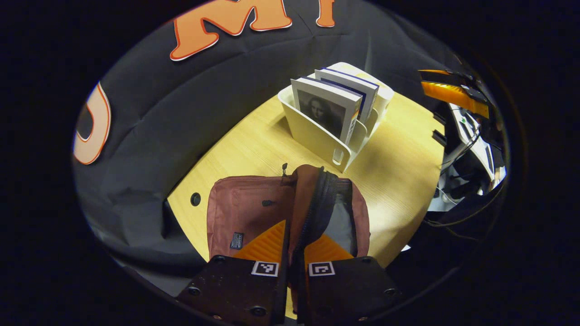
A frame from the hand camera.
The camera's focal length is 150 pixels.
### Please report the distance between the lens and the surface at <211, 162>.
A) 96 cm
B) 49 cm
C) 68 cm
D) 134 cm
B

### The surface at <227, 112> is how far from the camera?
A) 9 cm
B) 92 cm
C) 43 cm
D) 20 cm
C

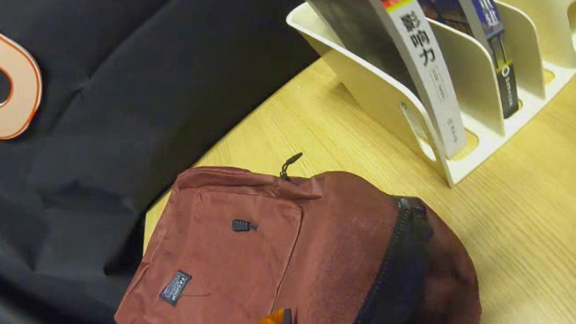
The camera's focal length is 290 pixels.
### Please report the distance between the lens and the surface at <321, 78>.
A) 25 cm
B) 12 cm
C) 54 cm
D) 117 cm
C

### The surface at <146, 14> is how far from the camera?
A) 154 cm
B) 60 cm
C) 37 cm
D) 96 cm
C

